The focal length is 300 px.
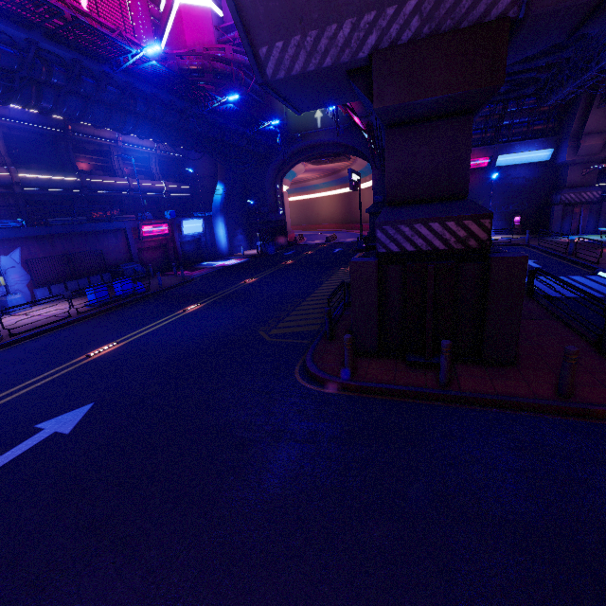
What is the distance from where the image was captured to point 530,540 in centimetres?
385

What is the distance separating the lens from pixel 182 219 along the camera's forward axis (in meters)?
30.4

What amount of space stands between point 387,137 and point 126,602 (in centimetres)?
976

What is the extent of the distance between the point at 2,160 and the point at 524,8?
30.9 metres

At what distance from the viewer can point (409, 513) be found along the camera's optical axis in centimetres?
432

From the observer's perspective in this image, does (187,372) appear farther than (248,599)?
Yes

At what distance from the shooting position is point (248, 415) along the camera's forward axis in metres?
6.79

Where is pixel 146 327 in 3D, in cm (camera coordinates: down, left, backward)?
(107, 695, -1343)

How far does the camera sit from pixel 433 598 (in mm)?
3367

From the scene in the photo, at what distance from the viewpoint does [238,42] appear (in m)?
35.2

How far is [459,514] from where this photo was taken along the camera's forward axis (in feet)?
13.9

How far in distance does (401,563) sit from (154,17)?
4995cm

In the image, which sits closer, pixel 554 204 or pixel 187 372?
pixel 187 372

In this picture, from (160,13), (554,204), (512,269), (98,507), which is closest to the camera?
(98,507)

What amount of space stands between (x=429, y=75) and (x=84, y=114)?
63.4 ft

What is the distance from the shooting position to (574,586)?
336 cm

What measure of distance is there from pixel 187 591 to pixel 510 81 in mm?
30973

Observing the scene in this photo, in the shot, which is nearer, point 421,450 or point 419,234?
point 421,450

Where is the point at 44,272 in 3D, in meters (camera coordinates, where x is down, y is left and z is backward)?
(-1.94, 16.29, -19.06)

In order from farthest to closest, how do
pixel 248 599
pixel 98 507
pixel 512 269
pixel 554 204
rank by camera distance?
pixel 554 204 > pixel 512 269 > pixel 98 507 > pixel 248 599

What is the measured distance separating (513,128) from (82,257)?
128 feet

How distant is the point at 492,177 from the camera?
30219 mm

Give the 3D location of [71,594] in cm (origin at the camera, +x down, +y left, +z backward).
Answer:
(357, 284, -371)
